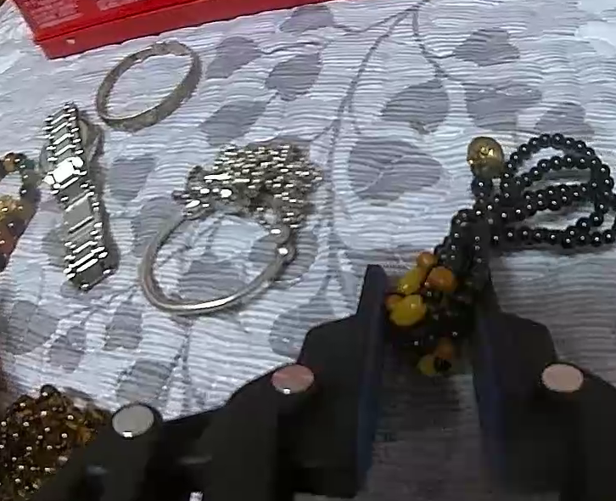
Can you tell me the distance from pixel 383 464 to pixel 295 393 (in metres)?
0.045

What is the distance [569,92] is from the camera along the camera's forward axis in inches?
5.70

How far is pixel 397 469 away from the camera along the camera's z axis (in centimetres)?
11.1

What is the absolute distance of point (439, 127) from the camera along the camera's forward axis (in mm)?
153

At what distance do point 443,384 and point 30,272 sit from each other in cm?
14.6

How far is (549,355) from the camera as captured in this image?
82mm

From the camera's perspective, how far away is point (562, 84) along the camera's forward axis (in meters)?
0.147

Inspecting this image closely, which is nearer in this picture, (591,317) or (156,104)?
(591,317)

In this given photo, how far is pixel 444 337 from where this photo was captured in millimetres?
103

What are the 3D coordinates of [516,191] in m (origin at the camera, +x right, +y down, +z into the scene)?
(0.054, -0.015, 0.128)

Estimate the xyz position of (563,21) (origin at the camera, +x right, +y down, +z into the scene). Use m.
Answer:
(0.092, -0.083, 0.161)

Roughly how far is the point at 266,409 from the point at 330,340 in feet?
0.074

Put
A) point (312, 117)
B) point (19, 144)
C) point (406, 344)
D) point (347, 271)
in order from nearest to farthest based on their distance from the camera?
1. point (406, 344)
2. point (347, 271)
3. point (312, 117)
4. point (19, 144)

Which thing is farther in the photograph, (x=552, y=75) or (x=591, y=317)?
(x=552, y=75)

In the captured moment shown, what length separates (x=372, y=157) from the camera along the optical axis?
156 millimetres

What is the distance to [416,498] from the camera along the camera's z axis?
0.350 ft

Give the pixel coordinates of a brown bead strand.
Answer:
(26,448)

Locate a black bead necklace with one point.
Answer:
[535, 202]
